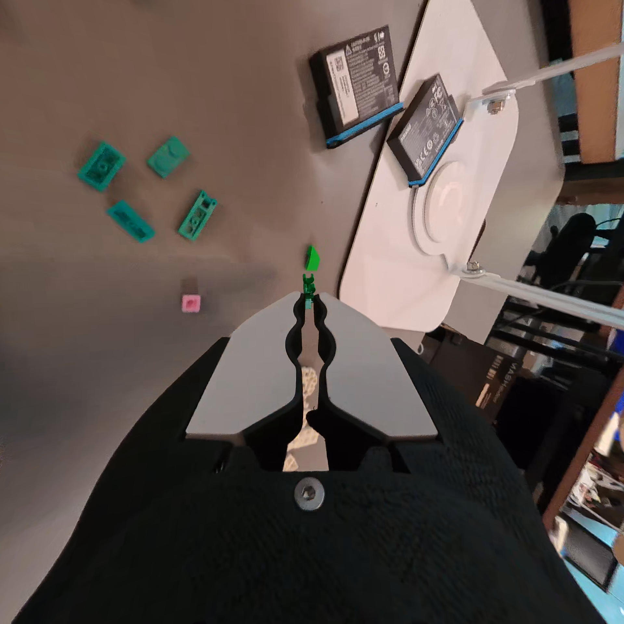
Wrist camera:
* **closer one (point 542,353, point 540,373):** point 542,353
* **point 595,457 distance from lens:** 111 cm
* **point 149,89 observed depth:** 10 cm
